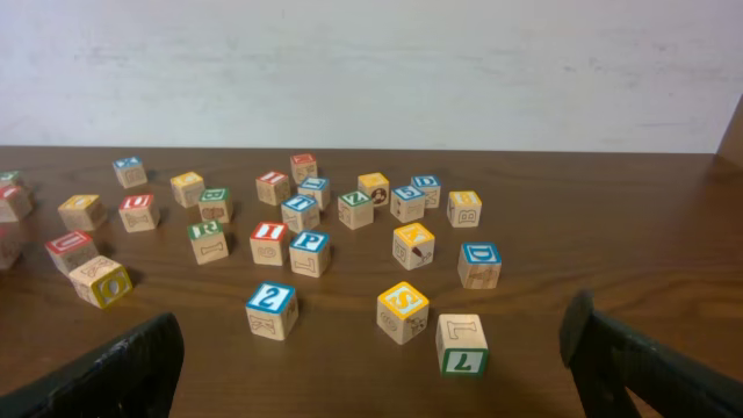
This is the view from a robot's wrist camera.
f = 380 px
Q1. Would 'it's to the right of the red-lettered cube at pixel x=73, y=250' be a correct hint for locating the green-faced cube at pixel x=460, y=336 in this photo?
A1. Yes.

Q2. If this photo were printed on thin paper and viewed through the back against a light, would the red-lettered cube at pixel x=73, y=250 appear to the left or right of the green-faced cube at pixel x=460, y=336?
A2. Right.

